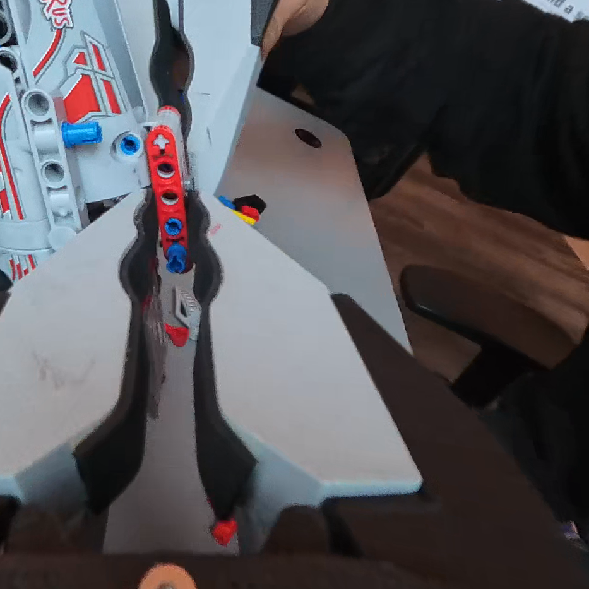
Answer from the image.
<question>am i right that the spot at (93, 403) is further from camera than the partly built lego model @ (38, 5)</question>
<answer>No.</answer>
<question>ok so the spot at (55, 358) and the short red beam @ (165, 163), which one is further away from the camera in this shot</question>
<answer>The short red beam @ (165, 163).</answer>
<question>Quick one: the spot at (428, 374) nearer the lens than the spot at (367, 100)?</question>
<answer>Yes.</answer>
<question>How much distance separates the camera from the spot at (505, 48)?</question>
<answer>Approximately 37.6 centimetres.</answer>
<question>Depth of the black sleeve @ (517, 97) from the viewer?</question>
<answer>Approximately 39.3 centimetres.</answer>
<question>What's the length of the vector from the short red beam @ (165, 163) to the spot at (98, 428)?</question>
<answer>Approximately 8.1 centimetres.</answer>
<question>What depth does the camera see the spot at (98, 428) at?</question>
<answer>Approximately 6.8 centimetres.</answer>
